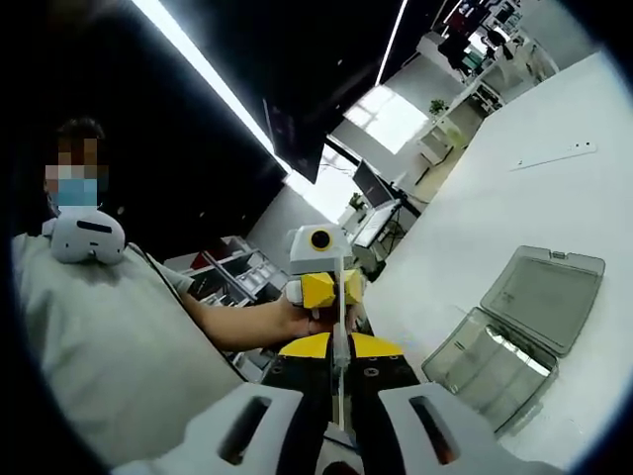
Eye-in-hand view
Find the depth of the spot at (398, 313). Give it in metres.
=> 0.5 m
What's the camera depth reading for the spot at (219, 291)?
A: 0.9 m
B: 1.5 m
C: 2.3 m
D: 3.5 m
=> C
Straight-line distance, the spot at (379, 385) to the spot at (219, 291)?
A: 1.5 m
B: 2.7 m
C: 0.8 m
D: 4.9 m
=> B
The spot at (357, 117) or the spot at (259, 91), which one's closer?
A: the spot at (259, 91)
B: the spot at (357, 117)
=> A
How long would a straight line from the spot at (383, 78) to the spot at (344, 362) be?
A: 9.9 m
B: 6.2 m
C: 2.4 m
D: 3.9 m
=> B
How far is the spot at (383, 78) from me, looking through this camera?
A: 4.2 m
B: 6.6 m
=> A
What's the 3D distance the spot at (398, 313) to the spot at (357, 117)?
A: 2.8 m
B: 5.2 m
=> B
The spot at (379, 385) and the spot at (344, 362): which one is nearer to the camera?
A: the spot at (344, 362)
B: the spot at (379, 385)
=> B
